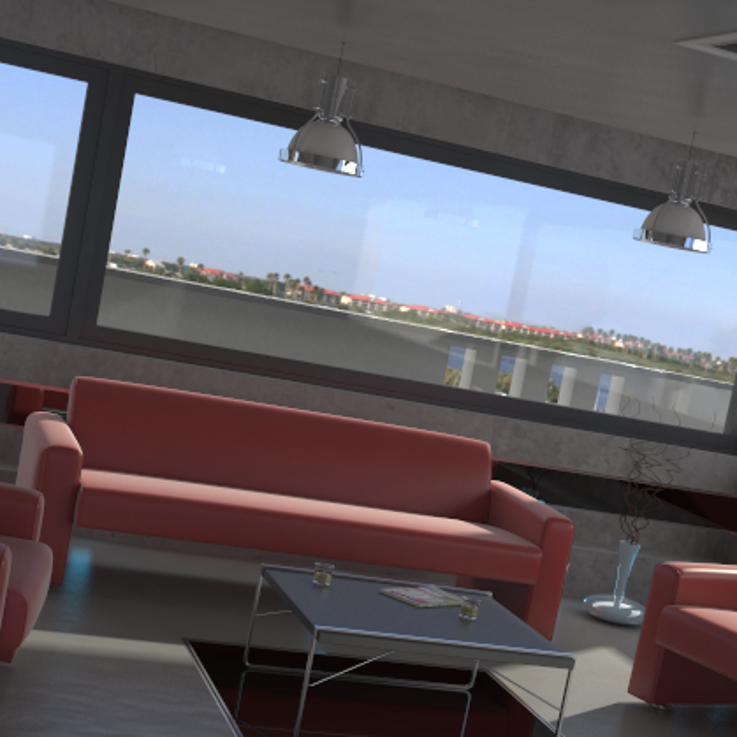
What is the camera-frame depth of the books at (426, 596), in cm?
637.0
